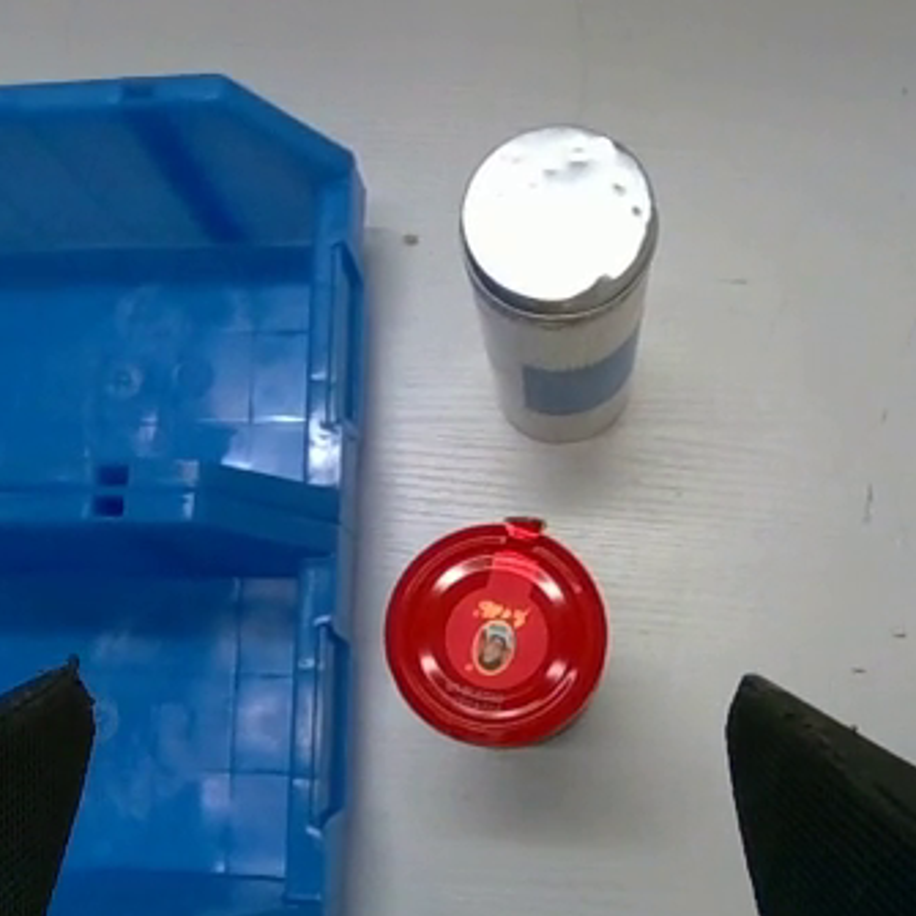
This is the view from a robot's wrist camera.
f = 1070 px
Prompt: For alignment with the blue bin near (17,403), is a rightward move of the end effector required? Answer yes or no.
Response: No.

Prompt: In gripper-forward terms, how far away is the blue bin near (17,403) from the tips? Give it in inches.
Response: The blue bin near (17,403): 11.3 in.

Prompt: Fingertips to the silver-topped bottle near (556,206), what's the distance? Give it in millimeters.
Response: About 214 mm from the silver-topped bottle near (556,206).

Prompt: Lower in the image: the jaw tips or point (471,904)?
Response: In the image, point (471,904) appears lower than the jaw tips.

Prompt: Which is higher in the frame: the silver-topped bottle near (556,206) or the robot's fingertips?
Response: In the frame, the silver-topped bottle near (556,206) appears higher than the robot's fingertips.

